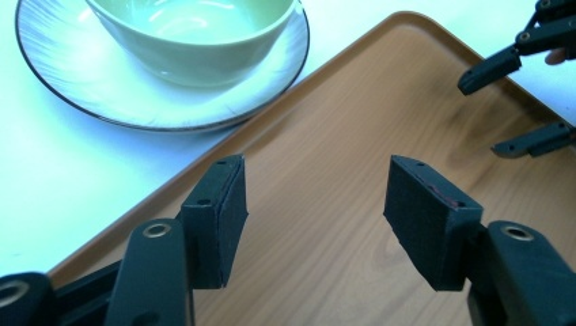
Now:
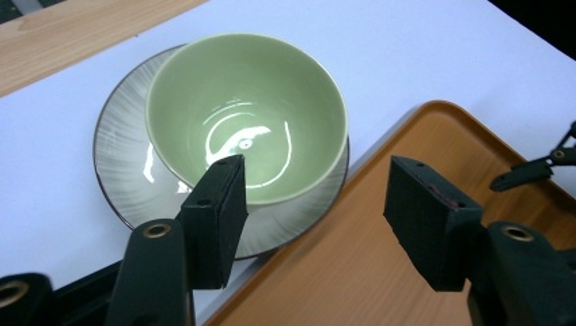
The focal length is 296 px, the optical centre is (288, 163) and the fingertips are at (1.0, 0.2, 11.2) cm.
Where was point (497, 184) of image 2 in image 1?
[465, 79]
